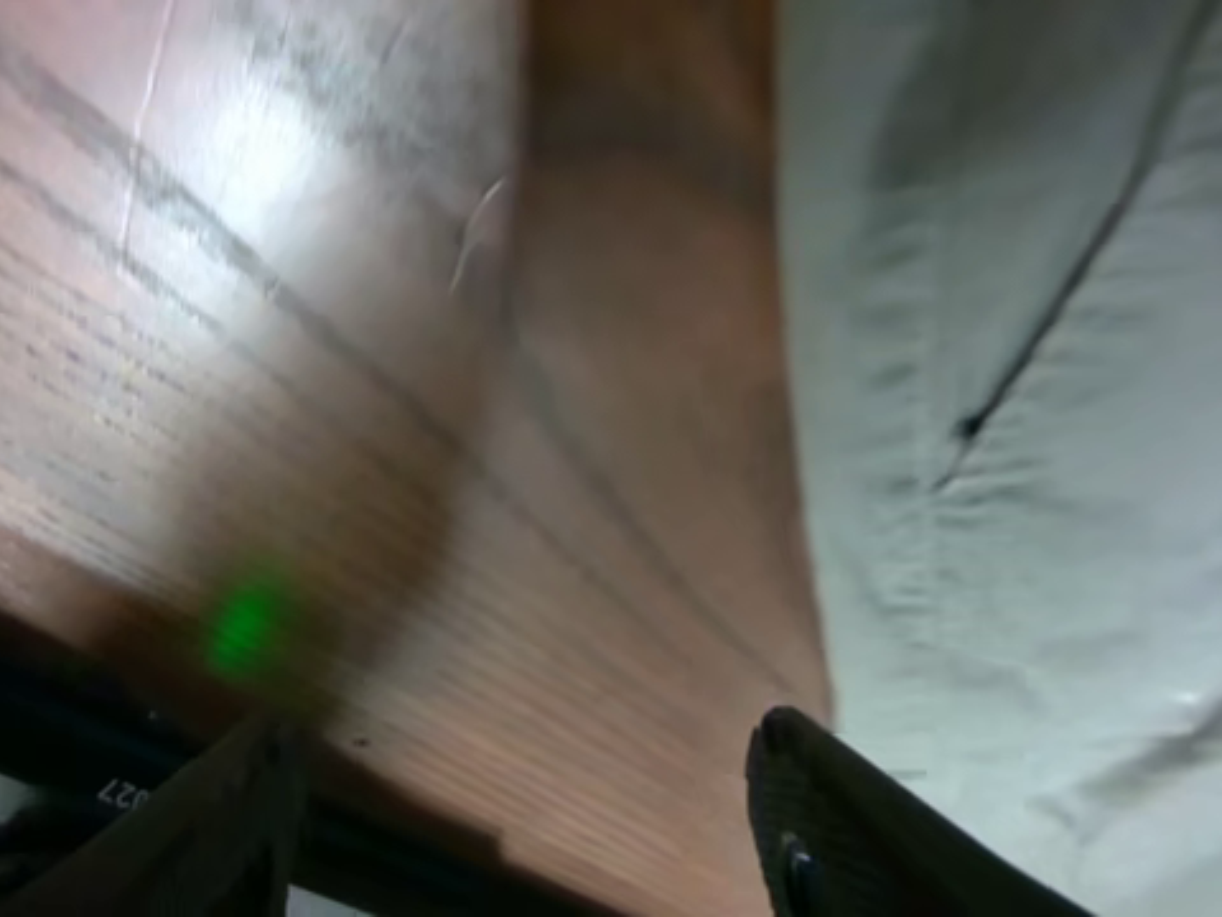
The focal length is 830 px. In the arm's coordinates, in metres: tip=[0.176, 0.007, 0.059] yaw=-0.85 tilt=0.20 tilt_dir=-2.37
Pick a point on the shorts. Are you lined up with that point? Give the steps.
Shorts: at (1080, 383)
Spot straight below the gripper: (519, 390)
Offset right in the image ≈ 0.105 m
Offset up in the image ≈ 0.004 m
Image right, in the arm's axes = (cos(yaw), sin(yaw)) = (cos(-0.85), sin(-0.85)) = (0.660, -0.751)
Image up, in the arm's axes = (-sin(yaw), cos(yaw)) = (0.751, 0.660)
Move = offset right × image right + offset up × image up = 0.105 × (0.660, -0.751) + 0.004 × (0.751, 0.660) = (0.072, -0.076) m
New position = tip + move = (0.176, 0.007) + (0.072, -0.076) = (0.248, -0.069) m
Length of the move = √(0.072² + (-0.076)²) = 0.105 m
Lined up (within 0.02 m)? 0.105 ≥ 0.02, so no
